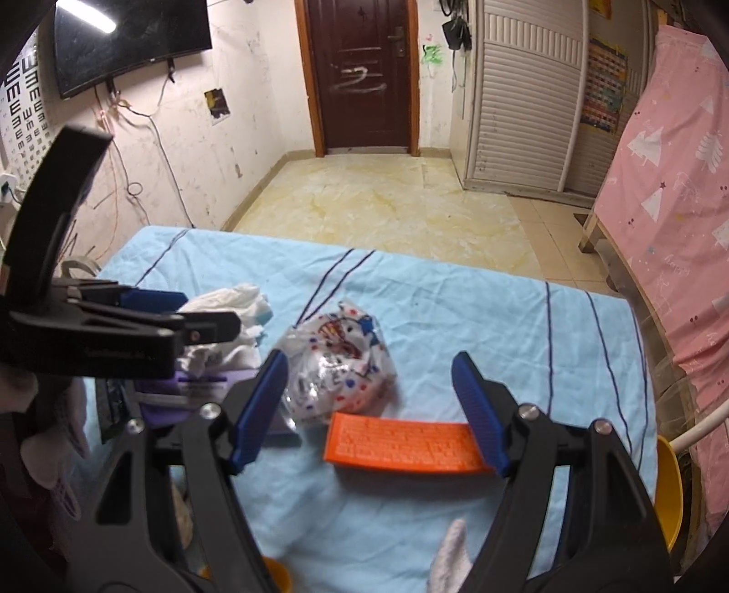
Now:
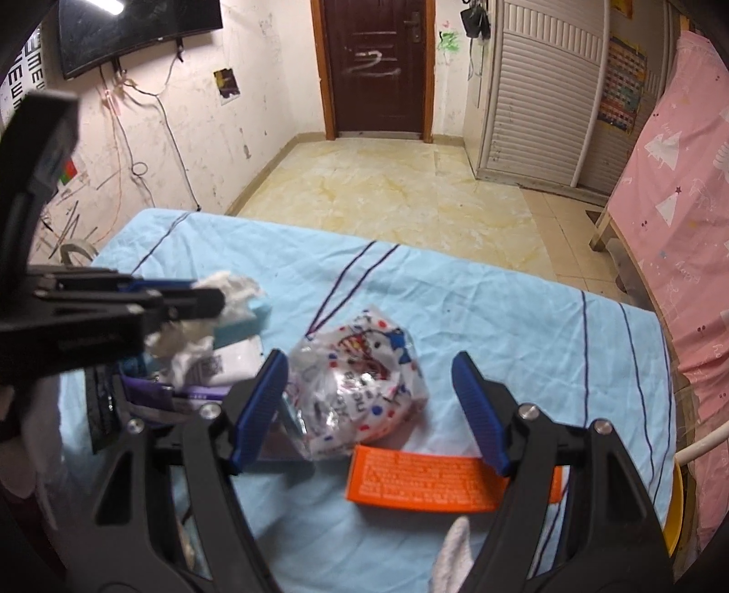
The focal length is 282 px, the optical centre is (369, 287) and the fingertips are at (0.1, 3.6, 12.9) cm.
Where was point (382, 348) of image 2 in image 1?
[353, 332]
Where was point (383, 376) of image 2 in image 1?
[356, 356]
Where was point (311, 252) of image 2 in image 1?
[297, 260]
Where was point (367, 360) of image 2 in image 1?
[342, 344]
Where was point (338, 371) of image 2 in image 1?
[318, 353]
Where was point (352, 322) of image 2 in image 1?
[329, 311]
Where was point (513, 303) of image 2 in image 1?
[476, 295]
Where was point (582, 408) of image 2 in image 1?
[546, 385]
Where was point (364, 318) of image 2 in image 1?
[338, 307]
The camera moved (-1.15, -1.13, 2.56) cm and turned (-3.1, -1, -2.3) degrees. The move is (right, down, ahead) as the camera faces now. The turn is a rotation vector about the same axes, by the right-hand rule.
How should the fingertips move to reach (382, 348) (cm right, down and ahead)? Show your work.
Match in image 1: (353, 332)
Lens distortion: small
With the camera's turn undone = (353, 332) rotated by (3.1, 1, 2.3) degrees = (357, 316)
Disparity in y = 316 - 348 = -32 px
Pixels from centre = 316 - 287 = 29 px
Depth = (focal length · move down - pixels from centre · move ahead) / disparity = (282 · (-1.13) - 29 · 2.56) / (-32) = (-318.66 - 74.24) / (-32) = -392.9 / (-32) = 12.3 cm
Right of the camera = (x - centre x) · depth / focal length = (382 - 369) · 12.3 / 282 = 0.6 cm
Down from the camera = (y - centre y) · depth / focal length = (348 - 287) · 12.3 / 282 = 2.7 cm
From the fingertips = (right, down, depth) - fingertips = (0.6, 2.7, 12.3) - (0.1, 3.6, 12.9) = (0.5, -0.9, -0.6) cm
Would the fingertips close on that exact spot? maybe
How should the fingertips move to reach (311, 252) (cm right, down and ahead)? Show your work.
Match in image 1: (297, 260)
Lens distortion: small
With the camera's turn undone = (297, 260) rotated by (3.1, 1, 2.3) degrees = (303, 242)
Disparity in y = 242 - 252 = -10 px
Pixels from centre = 242 - 287 = -45 px
Depth = (focal length · move down - pixels from centre · move ahead) / disparity = (282 · (-1.13) - (-45) · 2.56) / (-10) = (-318.66 - (-115.2)) / (-10) = -203.46 / (-10) = 20.3 cm
Right of the camera = (x - centre x) · depth / focal length = (311 - 369) · 20.3 / 282 = -4.2 cm
Down from the camera = (y - centre y) · depth / focal length = (252 - 287) · 20.3 / 282 = -2.5 cm
From the fingertips = (right, down, depth) - fingertips = (-4.2, -2.5, 20.3) - (0.1, 3.6, 12.9) = (-4.3, -6.1, 7.4) cm
Would the fingertips close on that exact spot? no
